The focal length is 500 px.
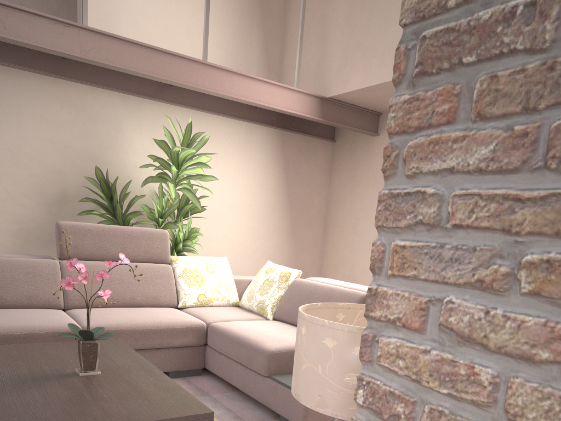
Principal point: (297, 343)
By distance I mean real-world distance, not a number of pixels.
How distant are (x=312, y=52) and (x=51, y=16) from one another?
2.35 metres

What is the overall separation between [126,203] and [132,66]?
3.90 ft

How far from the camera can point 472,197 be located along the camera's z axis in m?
0.69

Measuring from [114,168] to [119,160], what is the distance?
0.08 m

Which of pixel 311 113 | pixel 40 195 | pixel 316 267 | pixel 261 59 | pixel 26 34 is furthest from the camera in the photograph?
pixel 316 267

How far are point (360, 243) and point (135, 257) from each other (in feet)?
8.17

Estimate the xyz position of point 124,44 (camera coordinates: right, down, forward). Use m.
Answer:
(-1.22, -2.11, 3.50)

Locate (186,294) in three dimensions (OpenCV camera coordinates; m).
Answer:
(-0.83, -0.37, 3.73)

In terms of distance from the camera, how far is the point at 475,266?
68 centimetres

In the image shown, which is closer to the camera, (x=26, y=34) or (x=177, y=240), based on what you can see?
(x=26, y=34)

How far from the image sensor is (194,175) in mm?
3901

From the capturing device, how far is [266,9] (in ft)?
15.9

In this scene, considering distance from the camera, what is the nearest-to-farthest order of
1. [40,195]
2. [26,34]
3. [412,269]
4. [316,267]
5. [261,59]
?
[412,269] → [26,34] → [40,195] → [261,59] → [316,267]

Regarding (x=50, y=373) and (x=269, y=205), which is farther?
(x=269, y=205)

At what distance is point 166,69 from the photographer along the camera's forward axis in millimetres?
3695

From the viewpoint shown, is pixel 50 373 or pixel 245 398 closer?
pixel 50 373

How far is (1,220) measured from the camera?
3.92 m

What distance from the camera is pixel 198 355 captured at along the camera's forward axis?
3.35 meters

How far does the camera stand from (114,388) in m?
1.97

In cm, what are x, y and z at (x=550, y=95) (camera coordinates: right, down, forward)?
(30, -29, 59)

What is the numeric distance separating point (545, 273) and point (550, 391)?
0.14 m

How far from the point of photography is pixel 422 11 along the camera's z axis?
2.41 feet

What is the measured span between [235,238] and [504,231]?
15.2ft
